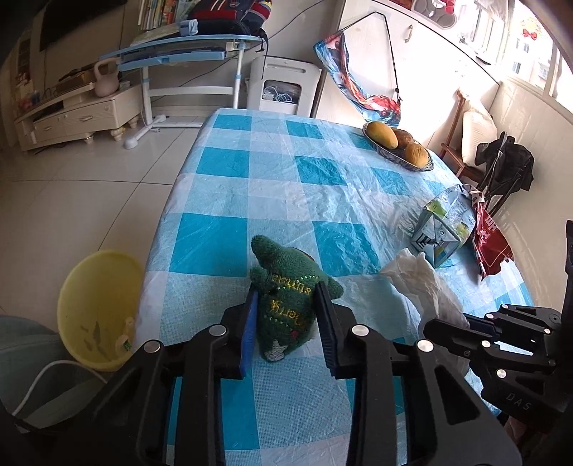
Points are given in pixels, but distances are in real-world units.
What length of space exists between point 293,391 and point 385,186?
0.252 m

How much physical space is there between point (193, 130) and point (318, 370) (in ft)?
4.444

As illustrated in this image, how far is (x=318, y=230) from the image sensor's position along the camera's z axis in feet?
0.609

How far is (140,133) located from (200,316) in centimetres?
136.4

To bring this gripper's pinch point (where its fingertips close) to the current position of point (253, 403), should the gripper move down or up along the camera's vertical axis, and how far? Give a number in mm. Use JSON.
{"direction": "down", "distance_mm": 57}

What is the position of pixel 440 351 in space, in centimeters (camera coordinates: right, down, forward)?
(5.7, 4.4, 5.7)

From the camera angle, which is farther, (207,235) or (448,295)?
(207,235)

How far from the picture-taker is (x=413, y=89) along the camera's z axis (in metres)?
0.888

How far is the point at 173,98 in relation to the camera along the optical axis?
1.164 m

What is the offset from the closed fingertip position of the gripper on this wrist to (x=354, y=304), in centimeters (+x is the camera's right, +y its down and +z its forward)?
(4.9, 1.6, 1.5)

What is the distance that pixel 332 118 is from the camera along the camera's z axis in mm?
1098

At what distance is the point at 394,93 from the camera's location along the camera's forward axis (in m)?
0.923

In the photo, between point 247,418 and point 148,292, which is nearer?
point 247,418

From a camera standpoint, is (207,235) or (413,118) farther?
(413,118)

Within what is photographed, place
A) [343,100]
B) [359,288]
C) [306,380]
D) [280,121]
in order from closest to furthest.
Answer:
[306,380]
[359,288]
[280,121]
[343,100]

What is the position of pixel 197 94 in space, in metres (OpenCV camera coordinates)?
(-0.578, -0.906, 1.164)

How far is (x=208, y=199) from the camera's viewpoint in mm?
186

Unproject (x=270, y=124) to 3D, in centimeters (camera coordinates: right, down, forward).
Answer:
(-2.2, -16.5, 31.0)

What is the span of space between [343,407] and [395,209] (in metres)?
0.207

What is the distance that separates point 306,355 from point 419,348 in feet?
0.240

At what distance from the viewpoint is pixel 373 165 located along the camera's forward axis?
29.2 cm

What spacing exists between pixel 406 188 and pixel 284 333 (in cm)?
26.4

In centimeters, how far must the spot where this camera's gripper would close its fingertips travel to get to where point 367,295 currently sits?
6.6

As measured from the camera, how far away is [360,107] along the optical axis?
3.204ft

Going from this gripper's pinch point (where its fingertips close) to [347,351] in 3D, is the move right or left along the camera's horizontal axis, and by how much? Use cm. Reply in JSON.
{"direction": "right", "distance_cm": 2.3}

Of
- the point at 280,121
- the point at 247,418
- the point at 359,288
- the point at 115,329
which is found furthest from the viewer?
the point at 115,329

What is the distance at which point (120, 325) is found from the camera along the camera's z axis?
0.395 m
